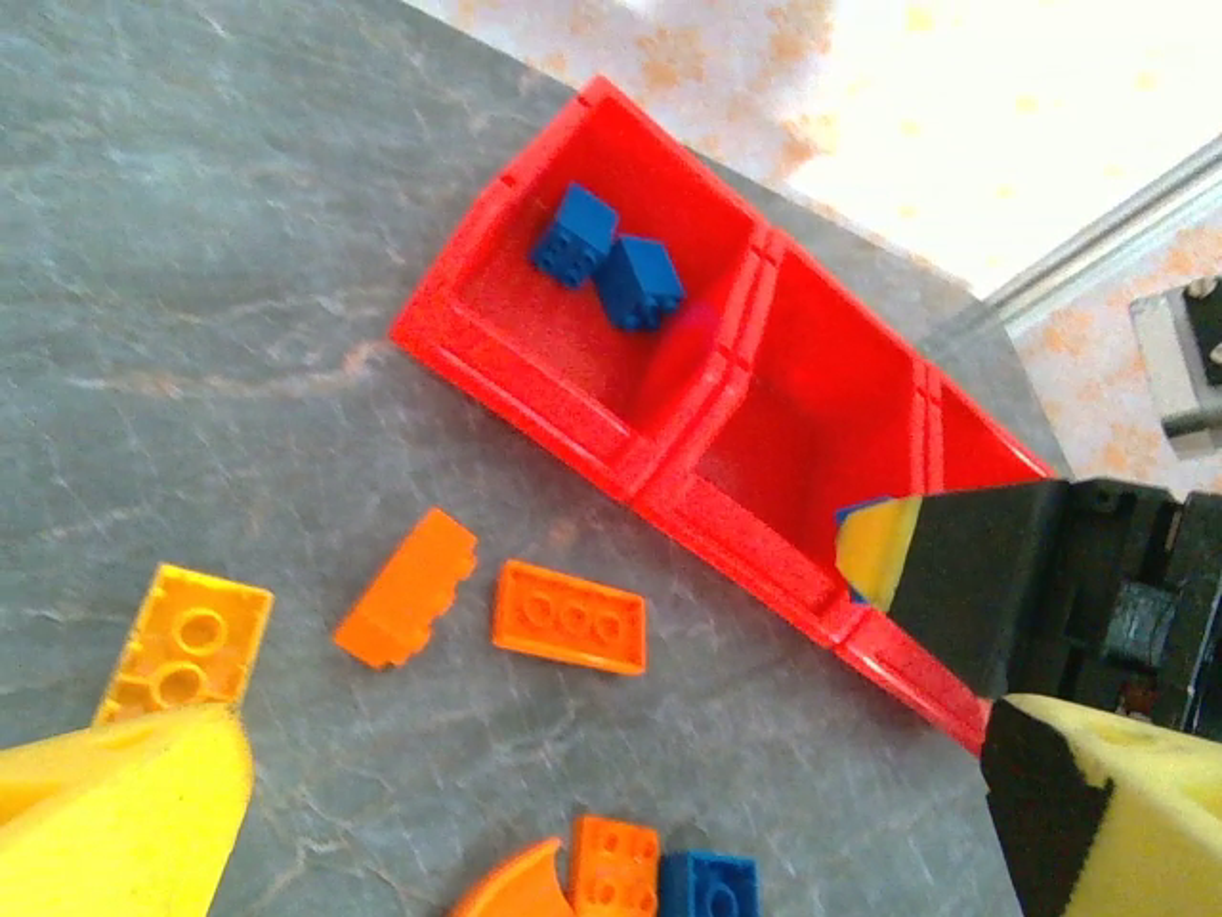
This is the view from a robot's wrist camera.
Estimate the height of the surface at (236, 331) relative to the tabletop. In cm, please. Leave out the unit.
0.0
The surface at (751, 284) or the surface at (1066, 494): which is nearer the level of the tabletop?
surface at (751, 284)
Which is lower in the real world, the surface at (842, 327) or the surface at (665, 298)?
surface at (665, 298)
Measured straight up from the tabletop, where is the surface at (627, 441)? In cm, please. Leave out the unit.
4.4
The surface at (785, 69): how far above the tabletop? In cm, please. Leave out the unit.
7.2
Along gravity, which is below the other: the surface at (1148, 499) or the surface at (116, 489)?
surface at (116, 489)
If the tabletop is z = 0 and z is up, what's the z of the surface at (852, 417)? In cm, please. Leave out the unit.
3.5
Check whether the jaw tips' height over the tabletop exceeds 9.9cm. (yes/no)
yes
